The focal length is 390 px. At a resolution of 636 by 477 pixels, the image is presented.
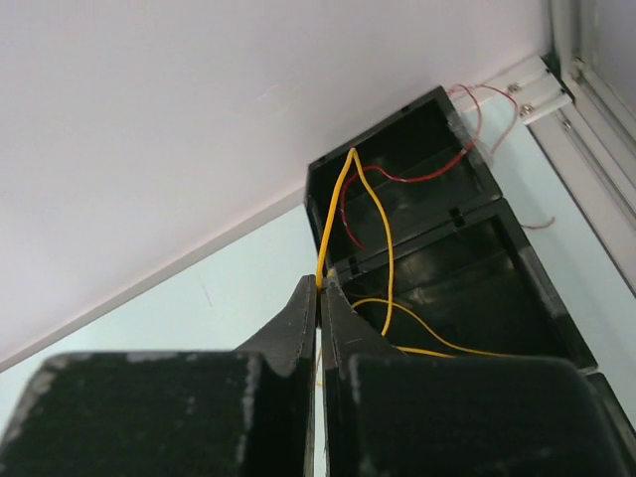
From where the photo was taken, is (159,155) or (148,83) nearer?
(148,83)

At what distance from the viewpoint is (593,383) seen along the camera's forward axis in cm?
21.3

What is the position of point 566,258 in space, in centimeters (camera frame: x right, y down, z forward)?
(19.8, 1.4, 31.3)

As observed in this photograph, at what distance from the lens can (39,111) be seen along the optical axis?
1.098 feet

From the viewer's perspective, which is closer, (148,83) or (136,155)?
(148,83)

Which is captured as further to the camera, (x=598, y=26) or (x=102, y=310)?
(x=102, y=310)

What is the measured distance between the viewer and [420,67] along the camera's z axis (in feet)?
1.255

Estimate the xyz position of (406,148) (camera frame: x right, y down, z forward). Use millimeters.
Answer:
(82, -90, 377)

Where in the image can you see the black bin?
[517, 278]

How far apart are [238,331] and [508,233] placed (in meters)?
0.329

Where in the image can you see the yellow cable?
(331,214)

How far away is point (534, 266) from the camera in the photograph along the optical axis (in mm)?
245

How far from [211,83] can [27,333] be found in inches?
25.83

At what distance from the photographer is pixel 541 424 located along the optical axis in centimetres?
3.0

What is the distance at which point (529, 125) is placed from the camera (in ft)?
1.229

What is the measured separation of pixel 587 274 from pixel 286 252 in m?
0.303

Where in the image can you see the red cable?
(418, 180)

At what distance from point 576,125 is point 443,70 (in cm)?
13.6

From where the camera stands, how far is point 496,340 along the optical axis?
31.4 centimetres

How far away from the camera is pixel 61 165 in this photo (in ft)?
1.281
